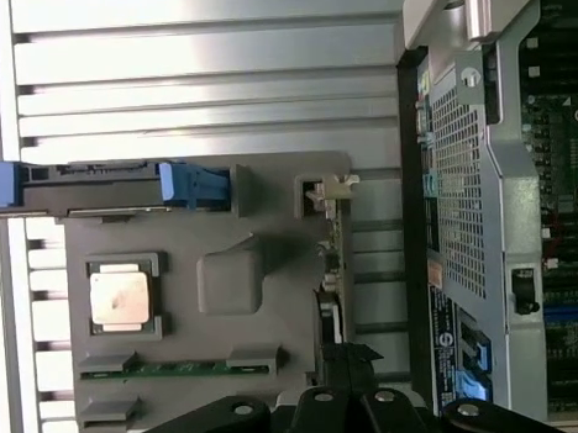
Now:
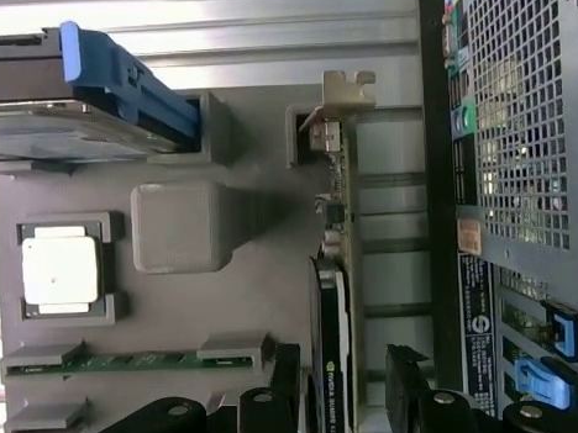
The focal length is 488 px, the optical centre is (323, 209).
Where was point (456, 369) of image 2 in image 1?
[427, 374]
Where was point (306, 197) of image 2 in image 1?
[310, 242]
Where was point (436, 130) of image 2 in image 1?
[410, 189]
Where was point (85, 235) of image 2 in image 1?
[139, 270]
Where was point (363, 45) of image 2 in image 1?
[355, 119]
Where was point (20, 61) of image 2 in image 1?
[130, 182]
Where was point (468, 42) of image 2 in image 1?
[433, 130]
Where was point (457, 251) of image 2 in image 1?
[427, 282]
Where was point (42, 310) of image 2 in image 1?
[105, 328]
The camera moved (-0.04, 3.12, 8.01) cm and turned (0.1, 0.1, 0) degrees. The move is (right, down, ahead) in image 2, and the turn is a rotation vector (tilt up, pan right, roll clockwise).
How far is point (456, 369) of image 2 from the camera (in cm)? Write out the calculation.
In image 1: (427, 374)
Lens distortion: small
Corrected for the turn = (427, 374) rotated by (-0.1, -0.1, 0) degrees = (426, 375)
Disparity in x = 426 − 456 = -30 px
Pixels from centre = 426 − 323 = 103 px
Depth = (focal length × move right − pixels from centre × move ahead) / disparity = (488 × (-0.04) − 103 × 8.01) / (-30) = (-19.52 − 825.03) / (-30) = -844.55 / (-30) = 28.2 cm
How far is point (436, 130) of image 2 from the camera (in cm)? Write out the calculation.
In image 1: (410, 189)
Lens distortion: small
Corrected for the turn = (410, 189) rotated by (-0.1, -0.1, 0) degrees = (409, 190)
Disparity in y = 190 − 130 = 60 px
Pixels from centre = 190 − 209 = -19 px
Depth = (focal length × move down − pixels from centre × move ahead) / disparity = (488 × 3.12 − (-19) × 8.01) / 60 = (1522.56 − (-152.19)) / 60 = 1674.75 / 60 = 27.9 cm
